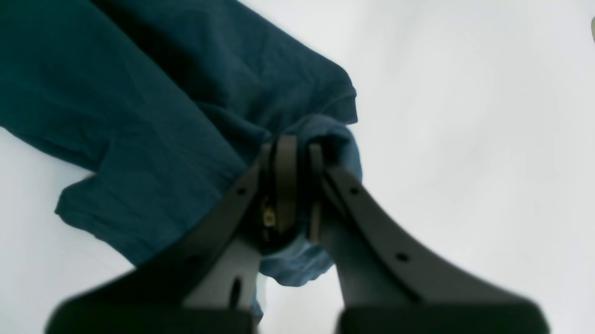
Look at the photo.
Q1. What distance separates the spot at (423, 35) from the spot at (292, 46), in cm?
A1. Just about 12.9 cm.

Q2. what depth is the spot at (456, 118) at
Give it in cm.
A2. It's about 23.2 cm away.

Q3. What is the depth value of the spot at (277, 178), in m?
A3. The depth is 0.096 m.

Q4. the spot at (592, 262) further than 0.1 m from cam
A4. Yes.

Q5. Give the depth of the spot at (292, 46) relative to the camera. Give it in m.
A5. 0.197 m from the camera.

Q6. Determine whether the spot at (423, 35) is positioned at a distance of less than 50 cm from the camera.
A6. Yes.

